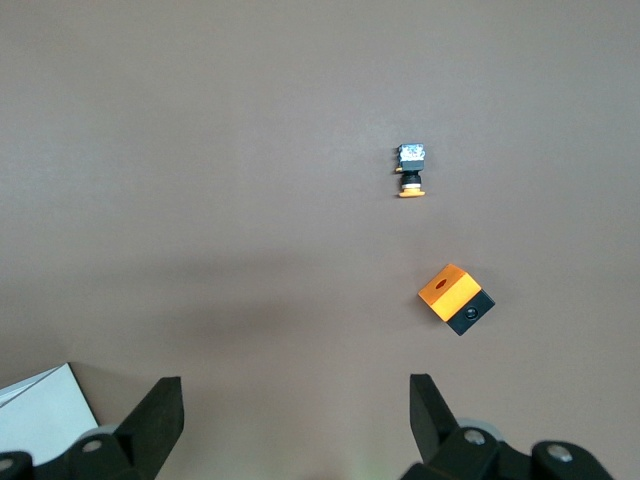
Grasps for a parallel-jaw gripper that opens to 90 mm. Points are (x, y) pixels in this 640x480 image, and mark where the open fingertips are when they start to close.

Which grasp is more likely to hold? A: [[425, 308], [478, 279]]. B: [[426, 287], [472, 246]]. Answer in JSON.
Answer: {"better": "A", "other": "slips"}

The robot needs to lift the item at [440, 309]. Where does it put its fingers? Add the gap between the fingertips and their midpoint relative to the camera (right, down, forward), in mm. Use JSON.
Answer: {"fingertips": [[434, 319], [478, 278]], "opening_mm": 90, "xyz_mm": [203, 87, 585]}

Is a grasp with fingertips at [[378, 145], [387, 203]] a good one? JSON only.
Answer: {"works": false, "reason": "misses"}

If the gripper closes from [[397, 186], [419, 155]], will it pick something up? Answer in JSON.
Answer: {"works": false, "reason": "finger_hits_object"}

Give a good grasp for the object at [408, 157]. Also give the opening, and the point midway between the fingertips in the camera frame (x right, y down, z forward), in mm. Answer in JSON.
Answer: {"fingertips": [[390, 171], [427, 170]], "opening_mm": 57, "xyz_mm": [132, -108, 594]}

